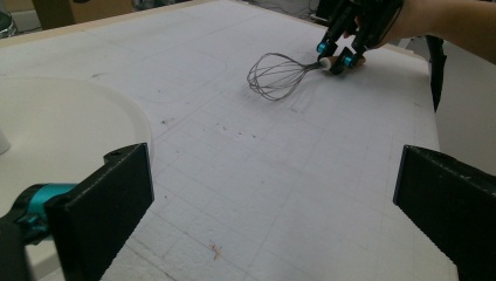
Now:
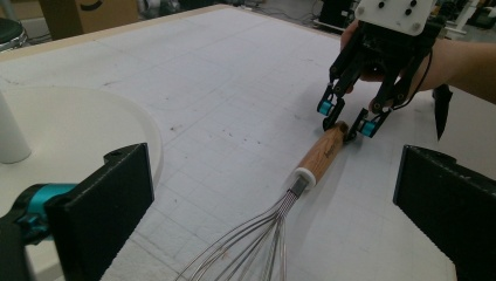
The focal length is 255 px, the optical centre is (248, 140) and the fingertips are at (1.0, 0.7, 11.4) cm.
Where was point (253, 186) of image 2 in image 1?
[248, 182]
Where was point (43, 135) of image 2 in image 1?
[26, 128]
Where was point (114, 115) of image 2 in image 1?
[102, 107]
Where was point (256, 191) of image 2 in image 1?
[251, 187]
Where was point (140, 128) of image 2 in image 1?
[130, 121]
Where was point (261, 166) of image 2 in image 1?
[256, 161]
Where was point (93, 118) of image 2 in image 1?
[79, 111]
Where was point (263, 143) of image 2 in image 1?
[259, 137]
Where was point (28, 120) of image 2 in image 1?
[9, 112]
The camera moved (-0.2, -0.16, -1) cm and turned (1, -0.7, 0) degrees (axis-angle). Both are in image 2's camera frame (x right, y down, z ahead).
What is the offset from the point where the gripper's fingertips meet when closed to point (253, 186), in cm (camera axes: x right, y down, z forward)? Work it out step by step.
In image 1: (248, 182)
Lens distortion: small
Corrected for the turn = (248, 182) rotated by (-1, 0.7, 0) degrees = (251, 187)
Disparity in x = 251 - 253 = -2 px, too small to triangulate
Depth ≈ 21.7 cm
Right of the camera = (x - centre x) · depth / focal length = (253 - 248) · 21.7 / 255 = 0.4 cm
Down from the camera = (y - centre y) · depth / focal length = (186 - 140) · 21.7 / 255 = 3.9 cm
From the fingertips = (right, down, depth) - fingertips = (0.4, 3.9, 21.7) - (1.0, 0.7, 11.4) = (-0.6, 3.2, 10.3) cm
Between the fingers? no
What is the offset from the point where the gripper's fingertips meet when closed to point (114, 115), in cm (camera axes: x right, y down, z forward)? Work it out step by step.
In image 1: (102, 107)
Lens distortion: small
Corrected for the turn = (102, 107) rotated by (-1, 0.7, 0) degrees = (106, 112)
Disparity in x = 106 - 114 = -8 px, too small to triangulate
Depth ≈ 24.6 cm
Right of the camera ≈ -13.1 cm
Down from the camera ≈ -2.5 cm
From the fingertips = (right, down, depth) - fingertips = (-13.1, -2.5, 24.6) - (1.0, 0.7, 11.4) = (-14.1, -3.2, 13.2) cm
Between the fingers? no
